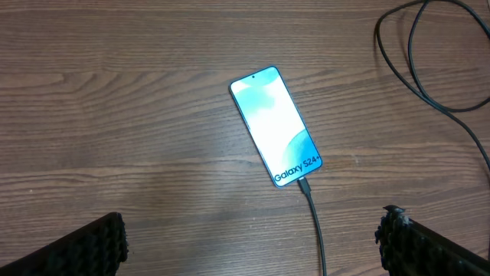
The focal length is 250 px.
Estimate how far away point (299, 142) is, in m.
0.343
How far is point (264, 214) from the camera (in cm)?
33.4
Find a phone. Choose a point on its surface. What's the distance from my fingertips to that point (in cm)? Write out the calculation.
Where the fingertips would meet: at (243, 226), depth ~ 9.5 cm
Phone: at (271, 116), depth ~ 34.2 cm
Ahead = object depth - fingertip depth = 34.2 - 9.5 = 24.7 cm
Right of the fingertips ~ 3.6 cm
Down from the fingertips ~ -6.5 cm
Distance = sqrt(ahead**2 + right**2 + down**2) = sqrt(24.7**2 + 3.6**2 + (-6.5)**2) = 25.8 cm
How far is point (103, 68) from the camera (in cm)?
32.8
